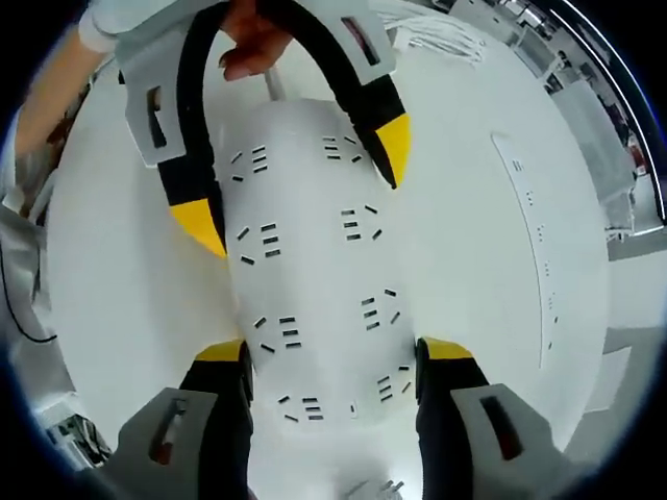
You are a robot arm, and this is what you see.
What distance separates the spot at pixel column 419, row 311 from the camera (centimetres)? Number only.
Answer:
13.7
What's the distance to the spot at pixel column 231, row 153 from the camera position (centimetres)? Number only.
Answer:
10.9
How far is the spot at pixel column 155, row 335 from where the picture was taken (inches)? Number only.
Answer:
4.4
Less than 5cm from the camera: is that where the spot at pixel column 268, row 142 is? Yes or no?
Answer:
No.
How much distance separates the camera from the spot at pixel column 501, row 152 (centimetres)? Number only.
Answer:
17.3
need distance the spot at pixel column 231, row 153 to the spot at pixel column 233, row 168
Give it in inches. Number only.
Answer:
0.4
